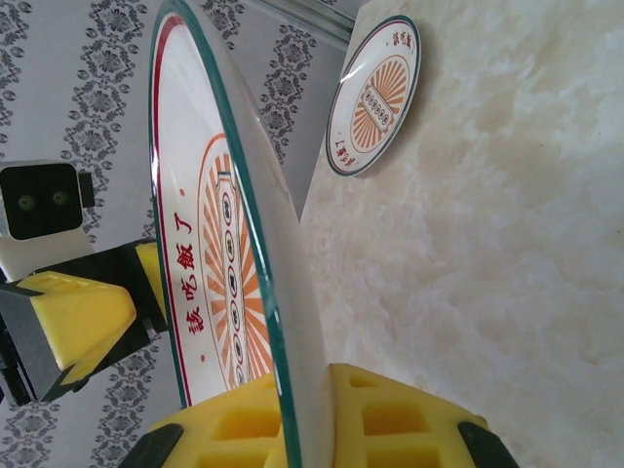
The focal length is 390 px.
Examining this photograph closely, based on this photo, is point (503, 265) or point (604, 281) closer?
point (604, 281)

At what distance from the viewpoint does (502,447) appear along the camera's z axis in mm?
57

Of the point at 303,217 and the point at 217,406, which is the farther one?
the point at 303,217

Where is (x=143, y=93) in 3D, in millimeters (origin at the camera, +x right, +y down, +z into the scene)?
(-260, -224, 587)

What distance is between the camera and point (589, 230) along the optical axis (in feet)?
0.77

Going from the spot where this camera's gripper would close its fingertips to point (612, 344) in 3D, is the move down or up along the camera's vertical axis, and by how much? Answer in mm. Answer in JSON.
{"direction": "down", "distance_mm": 24}

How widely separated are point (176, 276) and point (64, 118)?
0.49 meters

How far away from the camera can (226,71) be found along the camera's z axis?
66 millimetres

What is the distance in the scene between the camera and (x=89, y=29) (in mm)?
542

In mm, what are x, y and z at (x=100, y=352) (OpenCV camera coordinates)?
(-98, 53, 176)

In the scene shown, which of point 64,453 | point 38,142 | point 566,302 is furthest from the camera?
point 64,453

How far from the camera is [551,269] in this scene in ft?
0.82

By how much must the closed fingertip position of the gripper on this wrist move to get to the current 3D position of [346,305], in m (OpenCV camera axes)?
(0.041, 0.047, 0.374)

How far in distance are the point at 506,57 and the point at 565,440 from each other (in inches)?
11.37

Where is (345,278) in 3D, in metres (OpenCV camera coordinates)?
(0.042, 0.050, 0.483)

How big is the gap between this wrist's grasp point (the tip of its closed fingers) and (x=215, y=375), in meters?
0.12

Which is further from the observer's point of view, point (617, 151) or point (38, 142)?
point (38, 142)

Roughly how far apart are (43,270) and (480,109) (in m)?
0.35

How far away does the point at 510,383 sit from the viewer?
25.9 cm

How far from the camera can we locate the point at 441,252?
0.34m

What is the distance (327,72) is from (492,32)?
15.31 inches

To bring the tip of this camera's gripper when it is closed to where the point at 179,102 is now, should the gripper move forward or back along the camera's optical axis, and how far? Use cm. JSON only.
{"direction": "forward", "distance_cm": 5.5}

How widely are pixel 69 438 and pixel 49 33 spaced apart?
64.7 cm

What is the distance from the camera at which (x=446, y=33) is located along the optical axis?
0.40 m

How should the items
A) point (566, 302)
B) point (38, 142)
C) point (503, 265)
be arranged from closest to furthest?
1. point (566, 302)
2. point (503, 265)
3. point (38, 142)

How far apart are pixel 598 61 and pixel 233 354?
29.1 cm

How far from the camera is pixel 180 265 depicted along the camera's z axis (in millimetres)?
201
